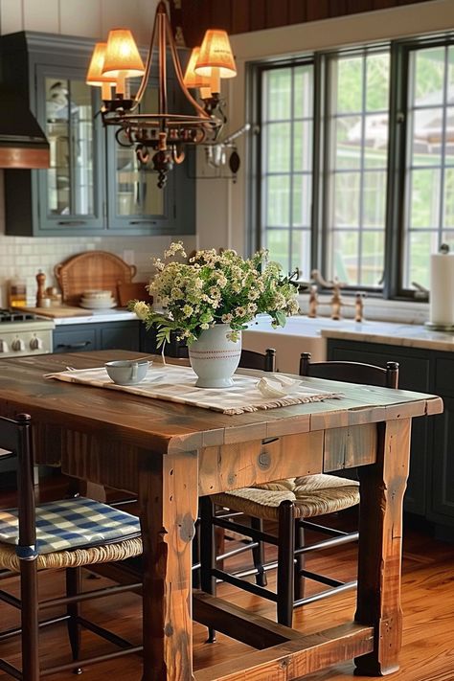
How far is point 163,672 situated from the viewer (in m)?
2.86

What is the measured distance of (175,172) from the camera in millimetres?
6730

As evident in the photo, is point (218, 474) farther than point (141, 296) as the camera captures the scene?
No

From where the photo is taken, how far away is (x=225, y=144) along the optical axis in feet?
20.9

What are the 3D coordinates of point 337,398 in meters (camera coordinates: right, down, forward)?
(0.36, 0.19, 3.28)

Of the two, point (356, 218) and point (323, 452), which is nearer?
point (323, 452)

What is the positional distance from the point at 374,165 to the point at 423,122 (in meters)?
0.42

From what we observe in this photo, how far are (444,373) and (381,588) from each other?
64.6 inches

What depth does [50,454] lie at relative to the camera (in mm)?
3184

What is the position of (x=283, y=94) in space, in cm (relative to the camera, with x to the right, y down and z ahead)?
(37, -158, 646)

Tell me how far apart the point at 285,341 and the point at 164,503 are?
2814 mm

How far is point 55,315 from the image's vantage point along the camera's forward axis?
591cm

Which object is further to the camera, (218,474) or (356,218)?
(356,218)

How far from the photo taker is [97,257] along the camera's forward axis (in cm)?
669

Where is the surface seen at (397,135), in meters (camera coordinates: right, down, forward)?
(0.98, -1.18, 5.80)

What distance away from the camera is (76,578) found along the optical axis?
11.8ft

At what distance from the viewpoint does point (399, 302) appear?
5.84m

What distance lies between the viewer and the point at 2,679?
11.0 ft

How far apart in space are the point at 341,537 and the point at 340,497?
0.48ft

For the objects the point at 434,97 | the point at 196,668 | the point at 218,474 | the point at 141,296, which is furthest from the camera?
the point at 141,296

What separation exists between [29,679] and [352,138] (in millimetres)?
4143

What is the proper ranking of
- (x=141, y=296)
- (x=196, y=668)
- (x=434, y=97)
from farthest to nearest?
(x=141, y=296), (x=434, y=97), (x=196, y=668)

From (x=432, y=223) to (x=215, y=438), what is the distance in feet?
11.0
